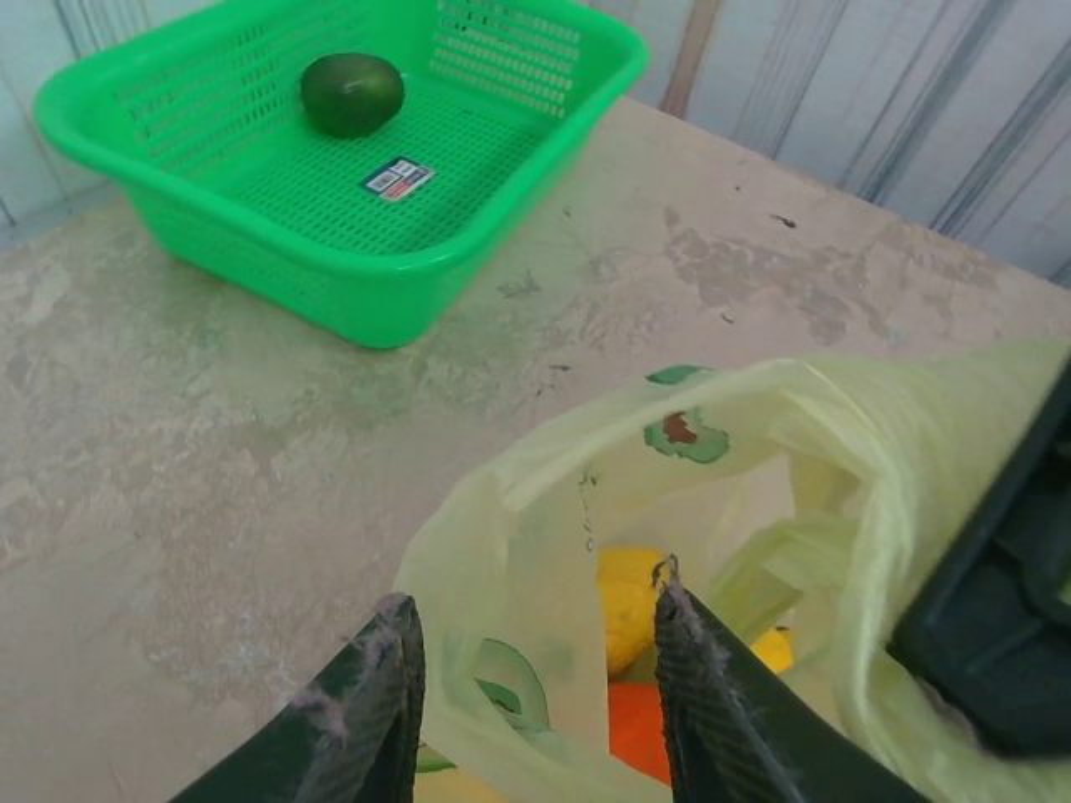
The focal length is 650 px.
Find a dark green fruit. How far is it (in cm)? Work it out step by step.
Pixel: (352, 91)
Opposite edges: (302, 95), (404, 95)
Span in the image = 404 − 302 = 102 px
Real span ≈ 7.7 cm
Distance from the camera = focal length × real span ÷ span in the image = 650 × 7.7 ÷ 102 = 49.1 cm
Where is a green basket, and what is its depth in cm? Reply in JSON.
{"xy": [188, 112], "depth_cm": 43.2}
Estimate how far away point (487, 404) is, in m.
0.382
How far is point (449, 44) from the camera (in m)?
0.578
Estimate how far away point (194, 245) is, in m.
0.378
